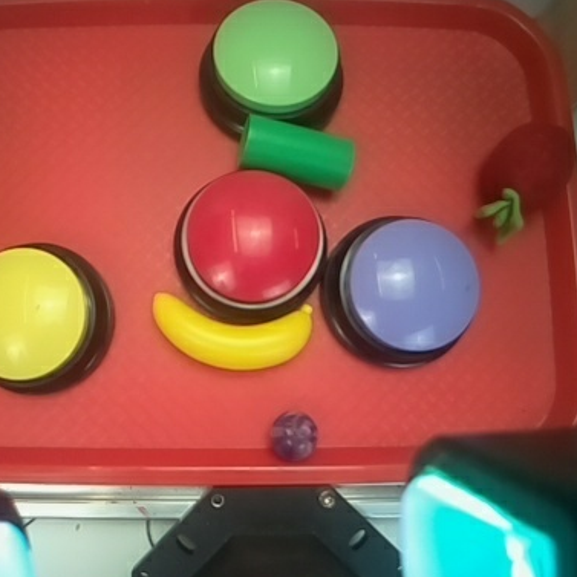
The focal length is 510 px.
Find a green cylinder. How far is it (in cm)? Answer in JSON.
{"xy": [299, 153], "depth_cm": 26.9}
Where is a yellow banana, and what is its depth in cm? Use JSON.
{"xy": [227, 335], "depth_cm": 26.8}
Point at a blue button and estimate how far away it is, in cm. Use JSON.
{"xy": [406, 283], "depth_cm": 25.9}
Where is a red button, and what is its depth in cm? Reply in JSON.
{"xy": [253, 241], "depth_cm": 25.9}
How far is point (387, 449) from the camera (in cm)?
28.5
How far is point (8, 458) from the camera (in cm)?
27.6
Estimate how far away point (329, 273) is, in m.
0.28
